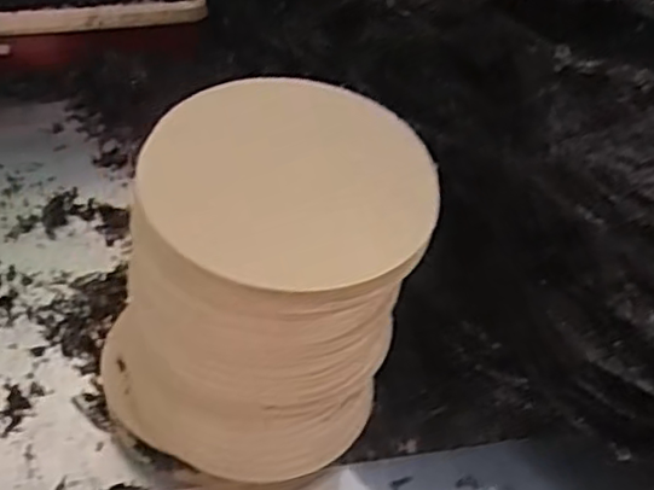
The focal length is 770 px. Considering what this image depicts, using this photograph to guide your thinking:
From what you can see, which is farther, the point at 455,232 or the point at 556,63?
the point at 455,232

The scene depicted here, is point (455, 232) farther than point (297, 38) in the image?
No

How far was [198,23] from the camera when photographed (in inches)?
28.27

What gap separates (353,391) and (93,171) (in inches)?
12.35

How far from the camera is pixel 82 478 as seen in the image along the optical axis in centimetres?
43.3

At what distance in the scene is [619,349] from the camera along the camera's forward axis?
0.425m

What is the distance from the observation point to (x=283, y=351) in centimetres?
36.8

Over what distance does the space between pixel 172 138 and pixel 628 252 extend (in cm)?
23.6

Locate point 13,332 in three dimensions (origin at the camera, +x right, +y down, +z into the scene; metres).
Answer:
(-0.208, 0.058, 0.498)

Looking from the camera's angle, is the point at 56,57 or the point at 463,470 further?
the point at 56,57

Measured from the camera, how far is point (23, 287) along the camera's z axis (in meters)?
0.524

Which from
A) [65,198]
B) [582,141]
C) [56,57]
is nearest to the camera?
[582,141]

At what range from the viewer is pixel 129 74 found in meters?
0.687

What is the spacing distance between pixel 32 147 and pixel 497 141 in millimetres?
388

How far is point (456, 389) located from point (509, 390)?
0.033m

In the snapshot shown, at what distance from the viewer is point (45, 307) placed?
20.28 inches

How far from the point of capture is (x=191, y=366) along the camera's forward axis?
39.3 centimetres

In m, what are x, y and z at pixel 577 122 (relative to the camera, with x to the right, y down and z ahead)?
(0.116, -0.057, 0.376)

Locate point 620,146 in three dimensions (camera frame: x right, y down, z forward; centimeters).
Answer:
(13.3, -4.5, 36.7)

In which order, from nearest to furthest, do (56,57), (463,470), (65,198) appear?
(463,470), (65,198), (56,57)

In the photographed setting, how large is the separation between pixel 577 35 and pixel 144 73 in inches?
16.23

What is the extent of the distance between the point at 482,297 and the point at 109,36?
41.2 centimetres

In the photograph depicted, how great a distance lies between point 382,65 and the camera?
580mm
